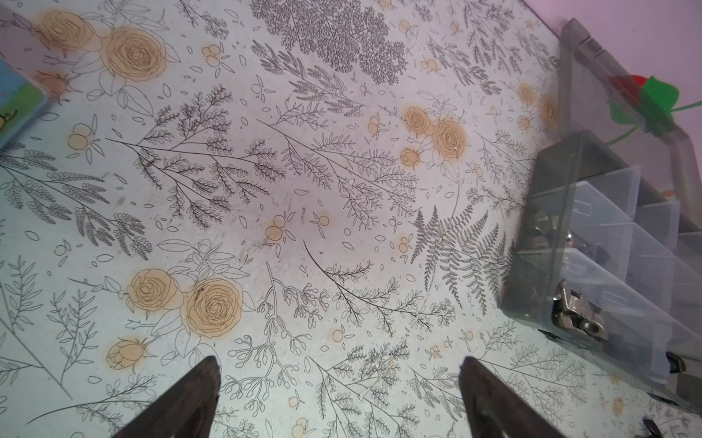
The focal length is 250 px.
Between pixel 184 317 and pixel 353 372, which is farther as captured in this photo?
pixel 353 372

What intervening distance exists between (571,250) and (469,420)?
20.7 cm

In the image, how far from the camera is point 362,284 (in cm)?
21.5

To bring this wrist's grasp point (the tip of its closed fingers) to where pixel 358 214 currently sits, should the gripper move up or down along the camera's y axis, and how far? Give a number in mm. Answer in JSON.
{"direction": "up", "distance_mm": 63}

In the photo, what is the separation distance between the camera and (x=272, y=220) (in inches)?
7.81

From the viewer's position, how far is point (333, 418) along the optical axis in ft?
0.641

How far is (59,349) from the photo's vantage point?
0.497 ft

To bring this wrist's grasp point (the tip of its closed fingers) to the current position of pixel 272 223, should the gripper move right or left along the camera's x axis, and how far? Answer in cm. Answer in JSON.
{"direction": "left", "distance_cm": 5.5}

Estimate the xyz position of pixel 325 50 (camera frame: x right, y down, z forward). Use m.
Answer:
(-0.015, -0.157, 0.230)

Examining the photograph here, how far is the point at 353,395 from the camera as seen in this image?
202mm

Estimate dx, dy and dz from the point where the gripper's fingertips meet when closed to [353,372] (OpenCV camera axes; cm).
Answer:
(1.1, 6.0, 11.0)

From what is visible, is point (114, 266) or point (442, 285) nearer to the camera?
point (114, 266)

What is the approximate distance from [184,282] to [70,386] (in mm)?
82

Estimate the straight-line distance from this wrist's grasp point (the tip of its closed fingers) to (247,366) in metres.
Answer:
0.119

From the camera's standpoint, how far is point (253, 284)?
0.189 meters

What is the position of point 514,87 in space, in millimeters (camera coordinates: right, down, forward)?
(213, -165, 303)

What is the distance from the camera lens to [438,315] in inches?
9.22

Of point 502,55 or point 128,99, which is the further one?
point 502,55

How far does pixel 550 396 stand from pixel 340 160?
0.325m

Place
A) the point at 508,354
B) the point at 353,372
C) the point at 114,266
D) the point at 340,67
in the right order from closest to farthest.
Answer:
the point at 114,266 < the point at 353,372 < the point at 340,67 < the point at 508,354

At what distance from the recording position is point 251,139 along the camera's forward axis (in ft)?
0.657

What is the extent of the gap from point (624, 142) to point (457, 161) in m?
0.305

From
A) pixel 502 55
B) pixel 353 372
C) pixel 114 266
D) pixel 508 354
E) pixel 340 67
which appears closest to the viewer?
pixel 114 266

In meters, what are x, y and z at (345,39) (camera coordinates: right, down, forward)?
(0.004, -0.172, 0.238)

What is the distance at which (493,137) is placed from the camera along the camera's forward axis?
28.2 centimetres

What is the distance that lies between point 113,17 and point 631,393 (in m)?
0.638

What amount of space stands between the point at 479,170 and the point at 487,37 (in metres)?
0.162
